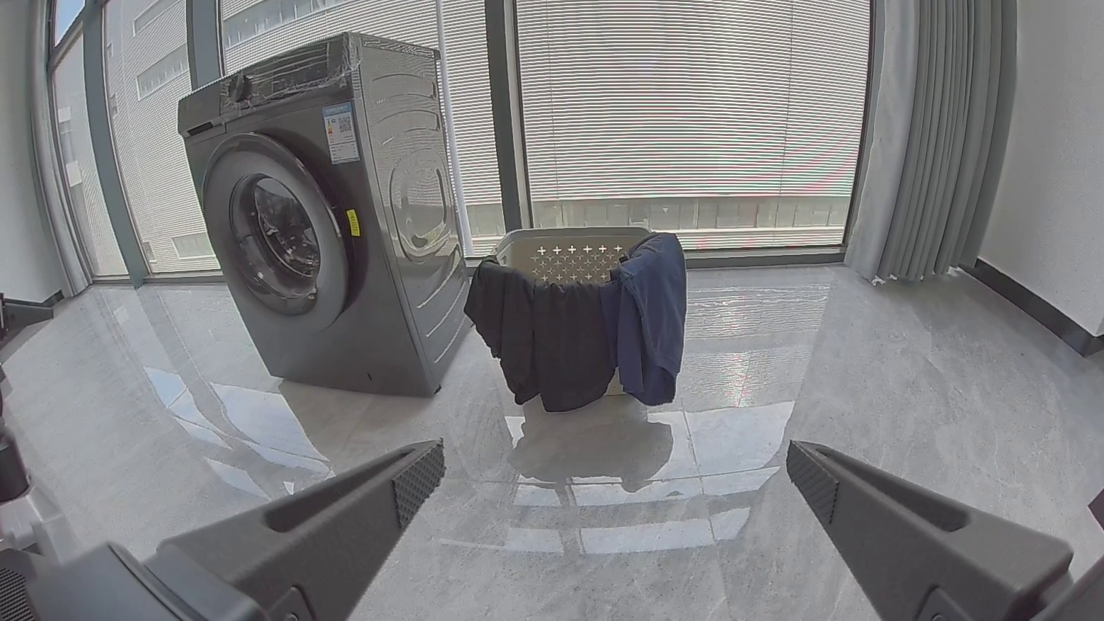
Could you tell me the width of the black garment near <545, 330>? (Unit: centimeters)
29.6 centimeters
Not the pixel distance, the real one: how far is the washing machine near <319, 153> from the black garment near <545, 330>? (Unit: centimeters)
57.3 centimeters
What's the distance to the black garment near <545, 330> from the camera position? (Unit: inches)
28.8 inches
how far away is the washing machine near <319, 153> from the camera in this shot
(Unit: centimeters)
58.4 centimeters
